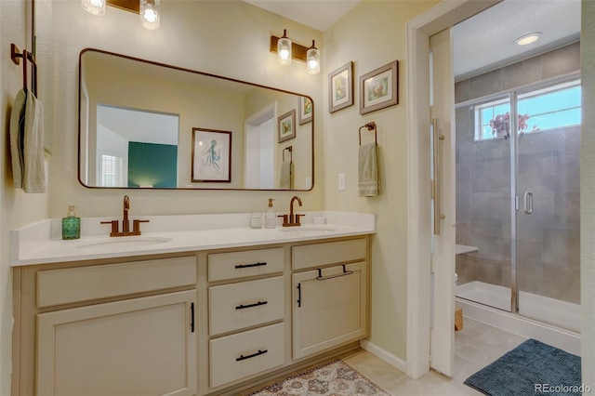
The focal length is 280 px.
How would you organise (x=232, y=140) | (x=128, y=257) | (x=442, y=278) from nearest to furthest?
(x=128, y=257) < (x=442, y=278) < (x=232, y=140)

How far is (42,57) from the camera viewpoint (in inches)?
55.5

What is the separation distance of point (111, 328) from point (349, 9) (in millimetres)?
2515

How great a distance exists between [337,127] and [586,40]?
183 cm

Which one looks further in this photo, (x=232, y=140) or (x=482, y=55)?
(x=482, y=55)

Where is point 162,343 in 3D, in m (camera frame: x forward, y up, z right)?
(1.27, -0.66, -0.61)

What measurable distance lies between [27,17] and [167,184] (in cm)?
97

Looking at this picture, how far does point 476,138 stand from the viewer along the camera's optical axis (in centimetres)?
319

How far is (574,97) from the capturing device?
2.55m

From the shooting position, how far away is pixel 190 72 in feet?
6.21

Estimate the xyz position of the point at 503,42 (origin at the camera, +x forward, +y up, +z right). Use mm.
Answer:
(2514, 1395, 1845)

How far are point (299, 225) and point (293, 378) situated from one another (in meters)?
1.02

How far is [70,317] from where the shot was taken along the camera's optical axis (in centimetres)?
110

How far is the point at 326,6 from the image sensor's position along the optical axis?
2.13m

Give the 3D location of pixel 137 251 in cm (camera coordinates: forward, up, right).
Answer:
(120, -23, -68)

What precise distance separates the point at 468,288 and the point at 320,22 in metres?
3.10

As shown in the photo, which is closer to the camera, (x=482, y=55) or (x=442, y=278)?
(x=442, y=278)

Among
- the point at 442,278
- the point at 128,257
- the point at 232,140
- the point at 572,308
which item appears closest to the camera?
the point at 128,257

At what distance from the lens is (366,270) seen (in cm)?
196

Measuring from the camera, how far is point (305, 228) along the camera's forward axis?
2.16m

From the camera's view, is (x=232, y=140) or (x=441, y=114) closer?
(x=441, y=114)

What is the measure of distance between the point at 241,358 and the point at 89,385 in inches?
25.2

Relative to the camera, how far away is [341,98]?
222cm
